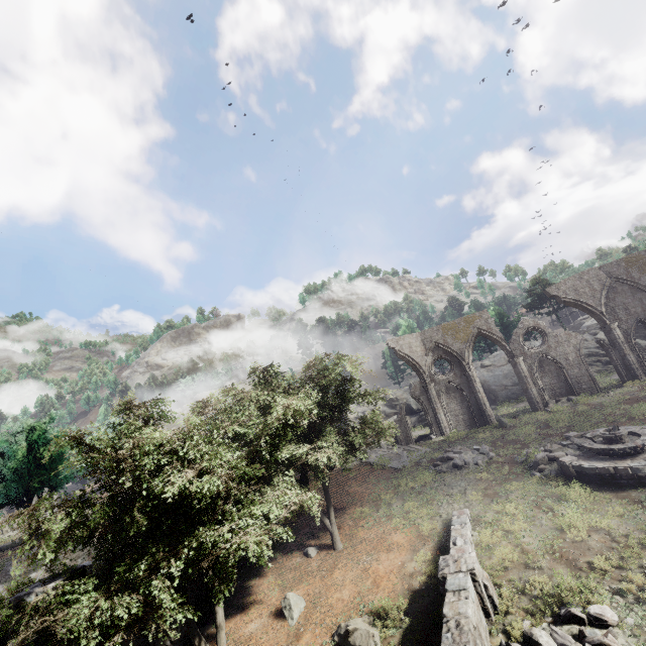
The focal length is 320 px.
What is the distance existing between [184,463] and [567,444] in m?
21.0

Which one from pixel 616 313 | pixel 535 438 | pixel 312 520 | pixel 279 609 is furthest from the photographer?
pixel 616 313

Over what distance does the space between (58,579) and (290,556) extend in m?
11.0

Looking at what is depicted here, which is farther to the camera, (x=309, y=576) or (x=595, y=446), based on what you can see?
(x=595, y=446)

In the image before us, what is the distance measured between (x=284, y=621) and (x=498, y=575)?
8.53 metres

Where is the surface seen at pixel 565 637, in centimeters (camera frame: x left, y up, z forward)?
(-644, -834, 856)

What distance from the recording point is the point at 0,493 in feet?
86.2

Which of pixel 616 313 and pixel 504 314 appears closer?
pixel 616 313

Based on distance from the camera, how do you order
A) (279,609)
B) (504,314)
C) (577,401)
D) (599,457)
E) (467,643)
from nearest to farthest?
1. (467,643)
2. (279,609)
3. (599,457)
4. (577,401)
5. (504,314)

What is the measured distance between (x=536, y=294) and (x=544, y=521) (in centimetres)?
4332

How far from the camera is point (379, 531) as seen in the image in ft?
56.1

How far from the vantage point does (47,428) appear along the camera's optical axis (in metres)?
32.5

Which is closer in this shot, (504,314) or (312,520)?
(312,520)

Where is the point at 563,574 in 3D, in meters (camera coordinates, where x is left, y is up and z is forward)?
(-8.30, -8.68, 11.13)

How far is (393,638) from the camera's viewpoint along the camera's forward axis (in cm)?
1082

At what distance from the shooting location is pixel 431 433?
95.9 feet

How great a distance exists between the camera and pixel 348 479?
2497cm

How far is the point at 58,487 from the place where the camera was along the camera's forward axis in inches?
1237

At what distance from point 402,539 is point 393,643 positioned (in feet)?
18.2

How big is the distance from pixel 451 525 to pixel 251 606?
9.62 m

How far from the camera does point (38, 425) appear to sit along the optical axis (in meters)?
30.1

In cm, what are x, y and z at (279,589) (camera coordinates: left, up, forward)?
(202, -1227, 1484)

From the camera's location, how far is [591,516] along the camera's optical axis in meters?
12.9
